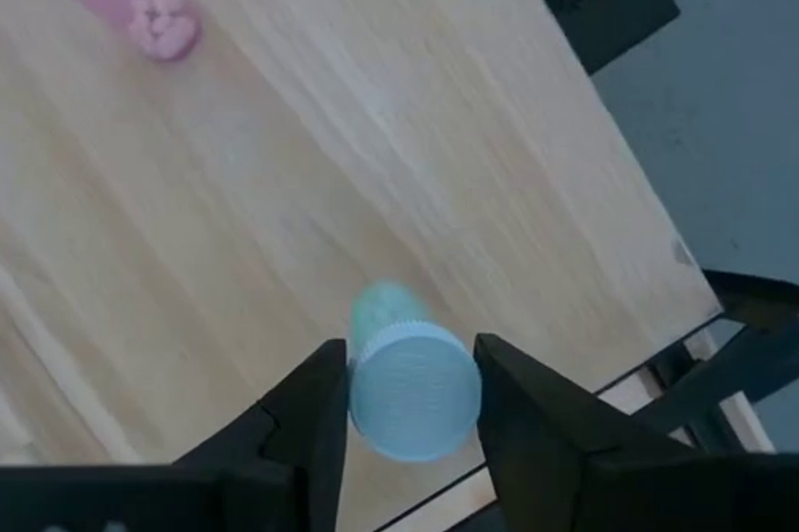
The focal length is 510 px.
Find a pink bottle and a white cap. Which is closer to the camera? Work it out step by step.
Pink bottle: pixel (149, 10), depth ≈ 15.8 cm
White cap: pixel (416, 374), depth ≈ 9.3 cm
Depths: 9.3 < 15.8
Answer: white cap
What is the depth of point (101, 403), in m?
0.169
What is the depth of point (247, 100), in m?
0.160
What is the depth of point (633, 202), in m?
0.163
